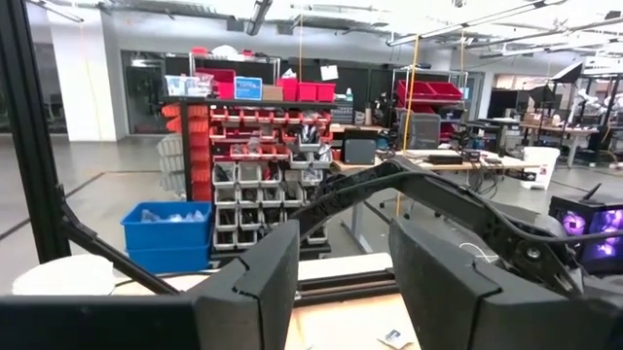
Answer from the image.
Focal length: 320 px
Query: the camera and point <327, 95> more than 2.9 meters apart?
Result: no
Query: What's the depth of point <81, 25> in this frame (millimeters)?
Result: 4557 millimeters
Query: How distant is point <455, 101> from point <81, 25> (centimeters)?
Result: 574.7 centimeters
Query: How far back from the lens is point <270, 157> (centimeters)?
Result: 220.7 centimeters
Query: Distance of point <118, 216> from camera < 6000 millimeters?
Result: yes
